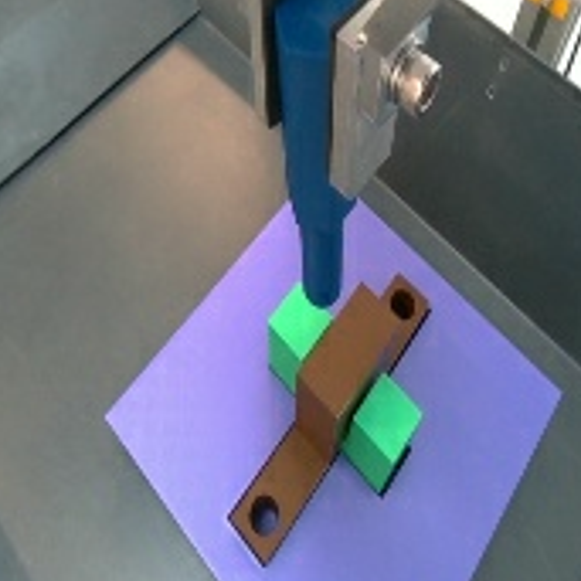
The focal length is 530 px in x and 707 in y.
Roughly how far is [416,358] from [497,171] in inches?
5.39

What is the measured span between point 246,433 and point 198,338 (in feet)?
0.21

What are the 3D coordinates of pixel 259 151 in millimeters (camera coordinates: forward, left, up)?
(522, 30, 104)

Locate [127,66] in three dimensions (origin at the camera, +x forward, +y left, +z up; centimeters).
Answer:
(55.0, 17.3, 17.9)

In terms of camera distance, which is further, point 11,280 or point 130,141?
point 130,141

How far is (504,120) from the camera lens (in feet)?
1.31

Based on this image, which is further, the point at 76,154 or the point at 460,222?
the point at 76,154

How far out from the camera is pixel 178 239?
484 mm

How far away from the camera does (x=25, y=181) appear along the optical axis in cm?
50.4

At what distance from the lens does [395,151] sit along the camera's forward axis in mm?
488

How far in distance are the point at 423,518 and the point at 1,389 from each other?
1.094ft

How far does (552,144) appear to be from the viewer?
38.2cm

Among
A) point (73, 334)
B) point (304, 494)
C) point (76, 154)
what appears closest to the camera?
point (304, 494)

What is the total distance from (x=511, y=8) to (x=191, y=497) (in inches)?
15.96

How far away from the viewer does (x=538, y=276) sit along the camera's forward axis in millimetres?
439

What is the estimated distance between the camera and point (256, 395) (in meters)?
0.38

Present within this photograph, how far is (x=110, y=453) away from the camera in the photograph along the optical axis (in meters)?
0.42

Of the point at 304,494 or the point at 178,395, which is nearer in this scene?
the point at 304,494

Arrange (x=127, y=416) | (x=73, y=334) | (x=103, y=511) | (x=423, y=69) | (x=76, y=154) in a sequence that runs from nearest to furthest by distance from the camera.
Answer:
(x=423, y=69)
(x=127, y=416)
(x=103, y=511)
(x=73, y=334)
(x=76, y=154)

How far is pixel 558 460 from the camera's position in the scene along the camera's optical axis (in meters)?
0.42

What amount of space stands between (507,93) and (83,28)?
1.337ft

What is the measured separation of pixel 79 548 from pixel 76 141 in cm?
29.0

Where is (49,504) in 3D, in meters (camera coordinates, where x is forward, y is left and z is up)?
(0.402, 0.179, -0.119)
